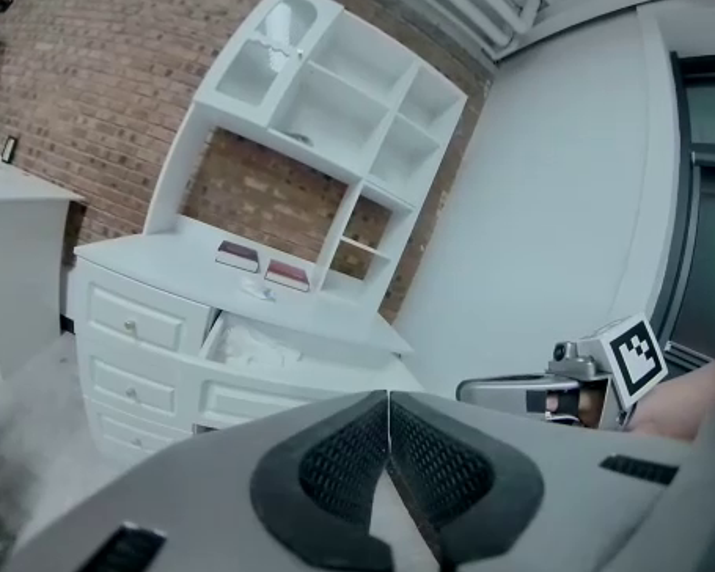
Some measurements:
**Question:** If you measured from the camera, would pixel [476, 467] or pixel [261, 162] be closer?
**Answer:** pixel [476, 467]

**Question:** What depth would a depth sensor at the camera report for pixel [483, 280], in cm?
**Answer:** 98.9

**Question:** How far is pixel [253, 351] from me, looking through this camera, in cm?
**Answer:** 60.2

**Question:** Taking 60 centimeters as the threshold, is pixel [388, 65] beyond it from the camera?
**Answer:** yes

